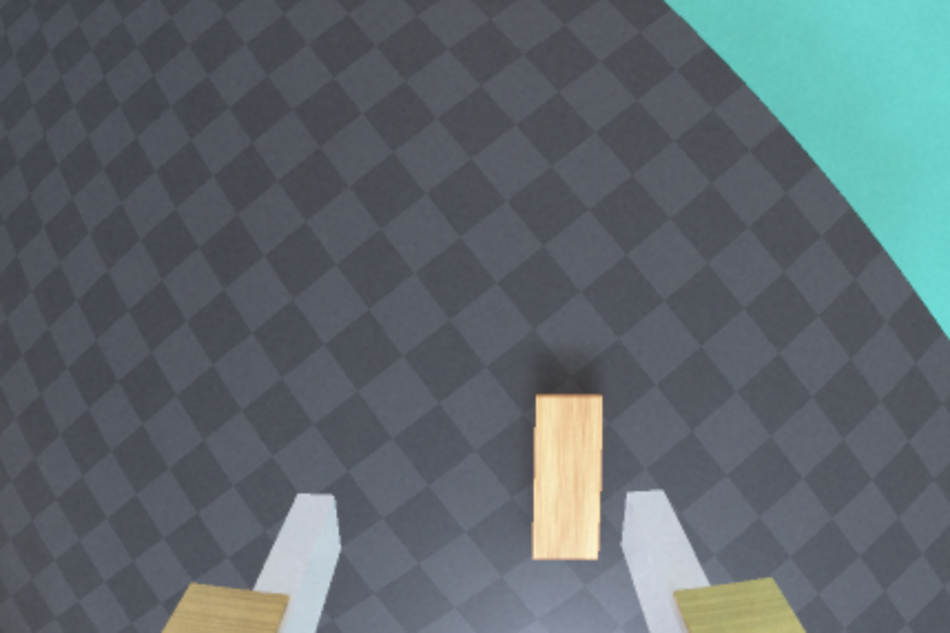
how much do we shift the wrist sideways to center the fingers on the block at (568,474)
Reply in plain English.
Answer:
Lining my fingers up with the block at (568,474) takes a sideways move of 1.7 in to the right.
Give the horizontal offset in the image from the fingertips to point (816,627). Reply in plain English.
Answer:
The side offset from the fingertips to point (816,627) works out to 7.6 in to the right.
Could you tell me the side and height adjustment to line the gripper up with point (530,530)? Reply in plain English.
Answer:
To aim the arm at point (530,530), jog it 1.1 in to the right and 4.9 in down.
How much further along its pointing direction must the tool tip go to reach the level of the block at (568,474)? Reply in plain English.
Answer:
Depth-wise, along the approach, the block at (568,474) lies in front of the fingers by 6.4 in.
